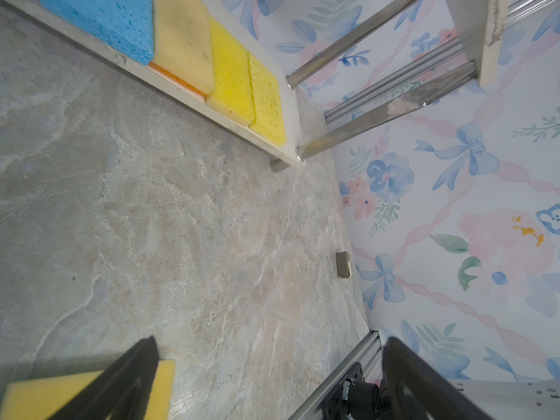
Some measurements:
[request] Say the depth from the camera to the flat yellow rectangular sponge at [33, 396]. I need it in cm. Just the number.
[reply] 14.6
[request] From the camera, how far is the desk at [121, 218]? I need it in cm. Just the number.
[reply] 23.6
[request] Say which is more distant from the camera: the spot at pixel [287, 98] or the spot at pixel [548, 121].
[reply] spot at pixel [548, 121]
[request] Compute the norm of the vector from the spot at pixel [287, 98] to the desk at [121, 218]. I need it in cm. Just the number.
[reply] 36.8
